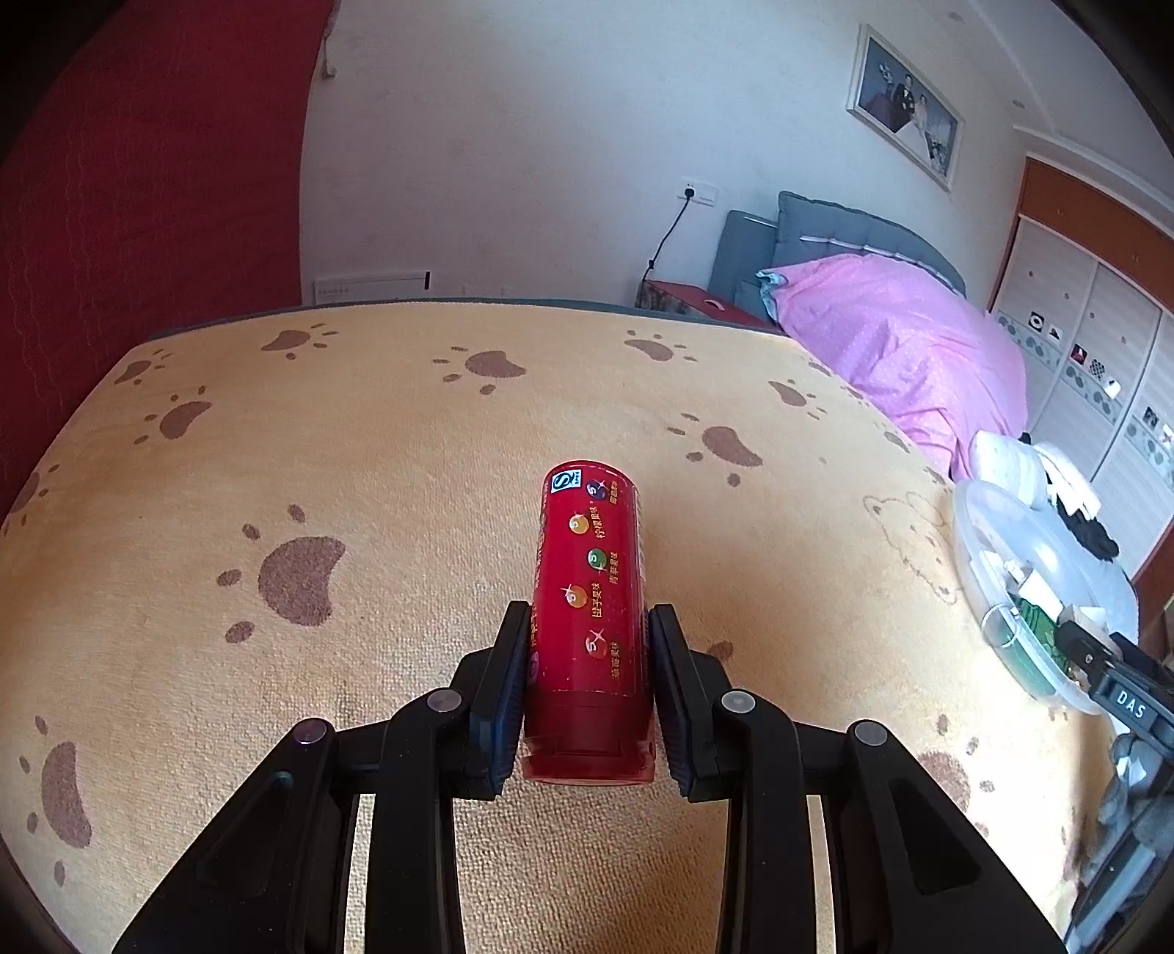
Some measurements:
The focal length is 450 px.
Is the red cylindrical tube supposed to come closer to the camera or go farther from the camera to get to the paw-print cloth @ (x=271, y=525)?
farther
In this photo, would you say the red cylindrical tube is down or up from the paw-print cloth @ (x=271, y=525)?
down
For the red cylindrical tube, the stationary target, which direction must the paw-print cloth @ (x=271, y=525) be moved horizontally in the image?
right
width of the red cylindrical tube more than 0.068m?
no
